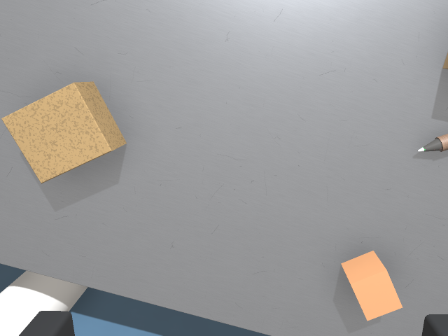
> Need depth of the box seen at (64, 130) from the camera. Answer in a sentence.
It's 33.2 cm away.
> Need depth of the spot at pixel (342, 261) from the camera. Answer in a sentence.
It's 38.7 cm away.
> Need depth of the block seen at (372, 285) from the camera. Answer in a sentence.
It's 34.7 cm away.
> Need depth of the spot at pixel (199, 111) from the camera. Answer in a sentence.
It's 35.8 cm away.
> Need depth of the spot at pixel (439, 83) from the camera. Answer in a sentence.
It's 33.2 cm away.
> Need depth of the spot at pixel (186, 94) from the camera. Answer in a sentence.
It's 35.5 cm away.
